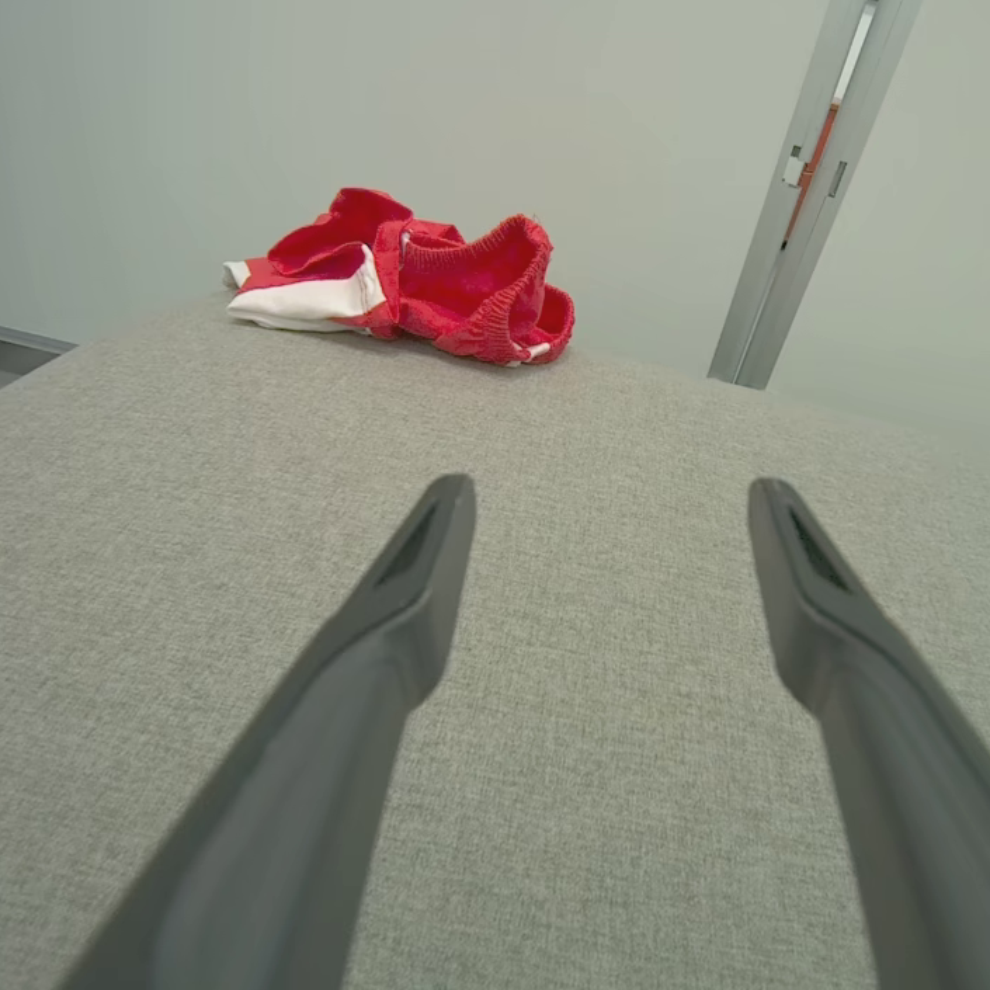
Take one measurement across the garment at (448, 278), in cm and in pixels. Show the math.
True size ≈ 19.2 cm
Opposite edges: (270, 250), (569, 298)
Apparent size = √((569 − 270)² + (298 − 250)²) = 303 px
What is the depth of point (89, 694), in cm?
19.8
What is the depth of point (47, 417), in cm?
30.8
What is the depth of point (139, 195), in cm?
76.2
